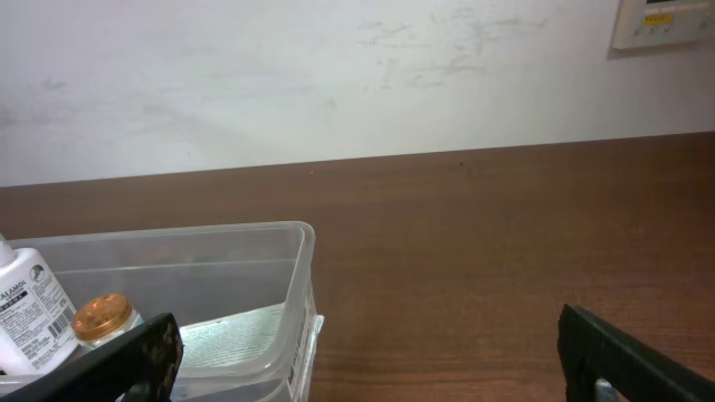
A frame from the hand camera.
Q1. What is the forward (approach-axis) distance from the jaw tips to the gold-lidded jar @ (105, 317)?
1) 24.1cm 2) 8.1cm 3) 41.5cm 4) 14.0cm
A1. 4) 14.0cm

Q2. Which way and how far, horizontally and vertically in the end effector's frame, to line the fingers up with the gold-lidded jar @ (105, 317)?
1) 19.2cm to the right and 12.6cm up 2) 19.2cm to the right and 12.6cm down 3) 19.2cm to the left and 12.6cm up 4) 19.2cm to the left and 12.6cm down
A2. 4) 19.2cm to the left and 12.6cm down

